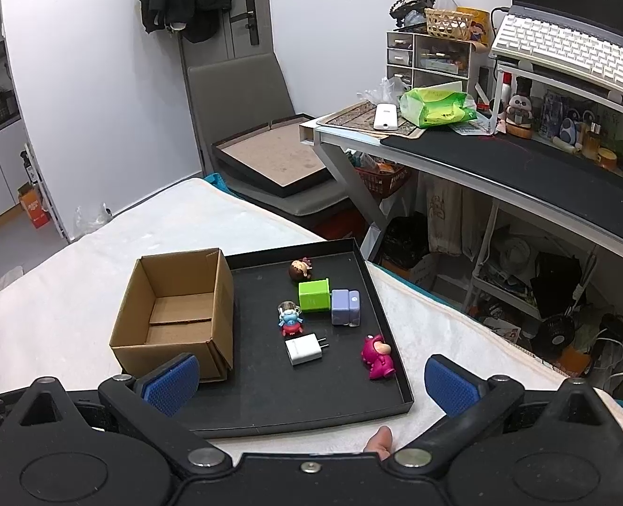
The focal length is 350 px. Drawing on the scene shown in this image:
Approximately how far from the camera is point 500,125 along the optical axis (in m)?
0.597

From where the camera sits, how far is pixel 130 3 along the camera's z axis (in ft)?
3.998

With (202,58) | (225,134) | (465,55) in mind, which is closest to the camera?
(465,55)

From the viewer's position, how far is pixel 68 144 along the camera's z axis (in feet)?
4.371

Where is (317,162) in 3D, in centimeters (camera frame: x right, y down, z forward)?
(1.7, -26.9, 102.1)

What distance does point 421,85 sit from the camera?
2.360 feet

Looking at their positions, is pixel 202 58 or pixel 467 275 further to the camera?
pixel 202 58

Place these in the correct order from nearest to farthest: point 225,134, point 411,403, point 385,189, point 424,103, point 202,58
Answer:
1. point 411,403
2. point 424,103
3. point 385,189
4. point 225,134
5. point 202,58

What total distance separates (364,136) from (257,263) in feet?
0.971

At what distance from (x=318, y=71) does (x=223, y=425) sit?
1.079m

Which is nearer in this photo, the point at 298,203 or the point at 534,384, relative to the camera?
the point at 534,384

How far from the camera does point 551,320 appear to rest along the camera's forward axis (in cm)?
67.7

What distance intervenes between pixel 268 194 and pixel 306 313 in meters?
0.453

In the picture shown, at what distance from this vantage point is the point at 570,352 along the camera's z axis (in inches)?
26.13

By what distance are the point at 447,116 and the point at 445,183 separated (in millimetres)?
243

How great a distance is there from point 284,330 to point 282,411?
130 millimetres

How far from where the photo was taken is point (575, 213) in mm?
362

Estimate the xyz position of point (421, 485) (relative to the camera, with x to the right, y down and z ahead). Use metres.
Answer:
(0.018, 0.038, 0.046)

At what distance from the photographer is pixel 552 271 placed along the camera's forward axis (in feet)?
2.395

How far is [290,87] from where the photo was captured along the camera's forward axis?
1201 millimetres

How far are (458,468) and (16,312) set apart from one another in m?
0.898

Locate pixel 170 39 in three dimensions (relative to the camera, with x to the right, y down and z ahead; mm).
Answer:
(-724, -1116, 1476)

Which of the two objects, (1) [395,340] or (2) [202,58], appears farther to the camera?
(2) [202,58]
